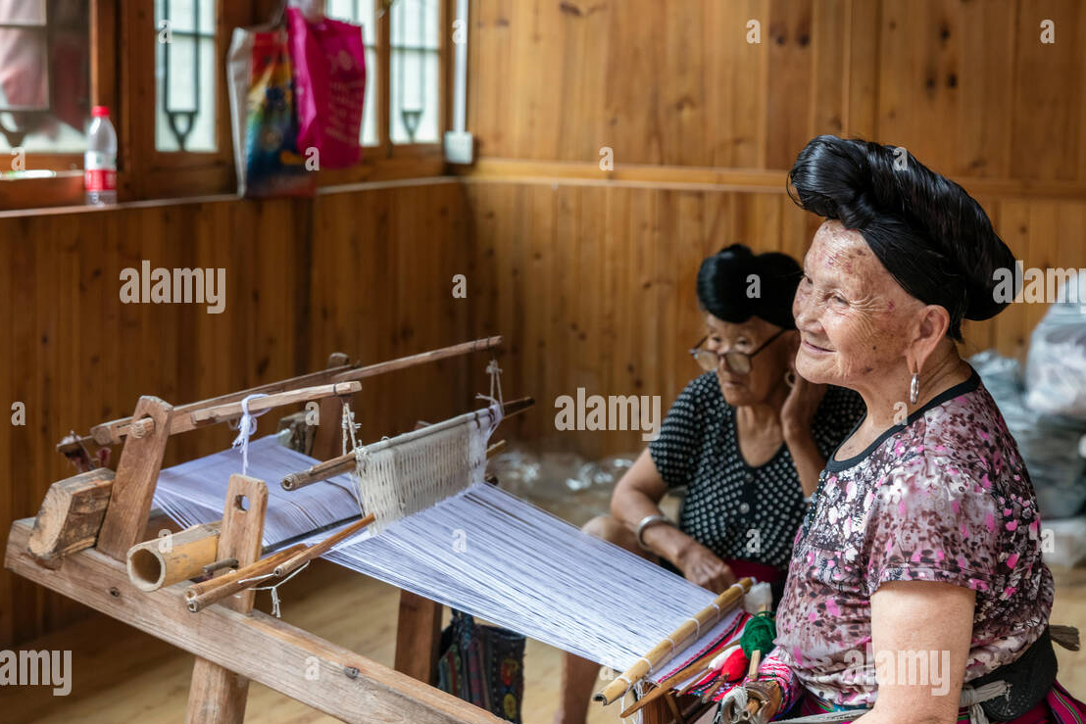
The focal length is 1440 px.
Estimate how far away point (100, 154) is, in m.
3.674
